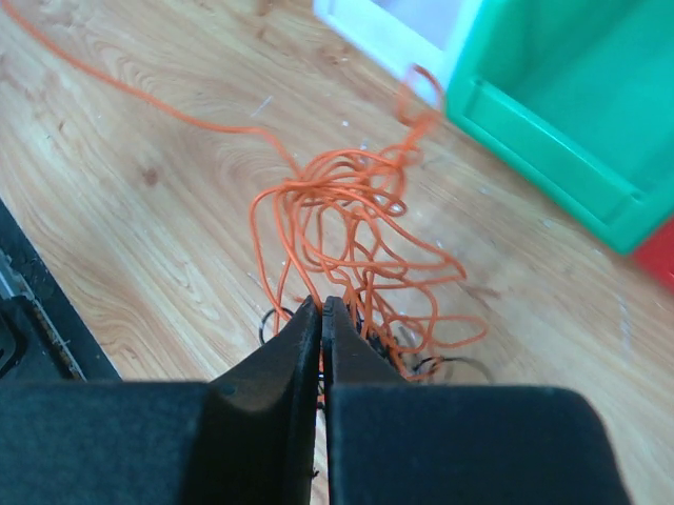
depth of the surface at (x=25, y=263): 15.6in.
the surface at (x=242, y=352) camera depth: 11.5in.
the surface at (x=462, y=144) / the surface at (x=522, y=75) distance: 2.0in.
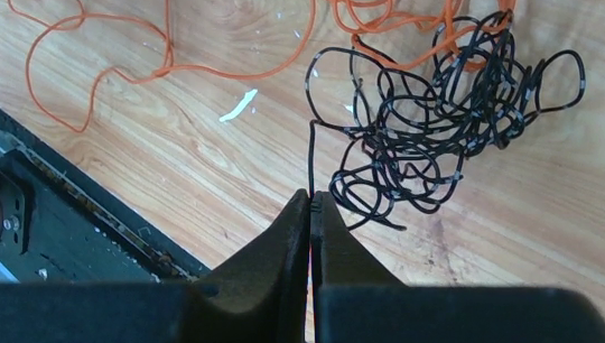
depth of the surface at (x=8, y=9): 15.1in.
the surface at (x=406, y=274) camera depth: 9.1in.
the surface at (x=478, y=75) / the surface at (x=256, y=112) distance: 4.8in.
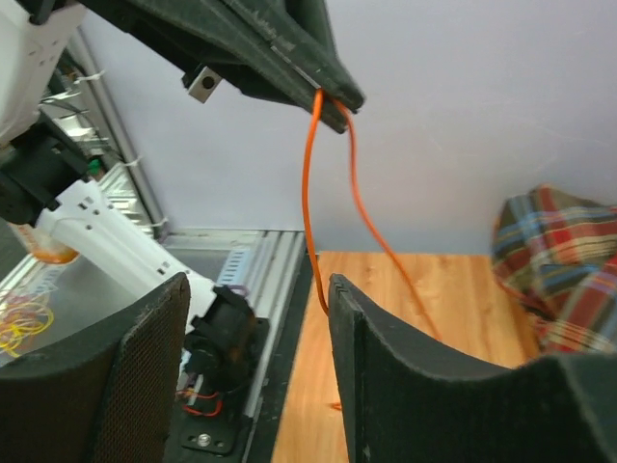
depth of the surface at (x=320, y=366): 22.2in.
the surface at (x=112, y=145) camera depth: 27.4in.
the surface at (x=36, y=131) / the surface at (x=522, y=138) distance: 23.8in.
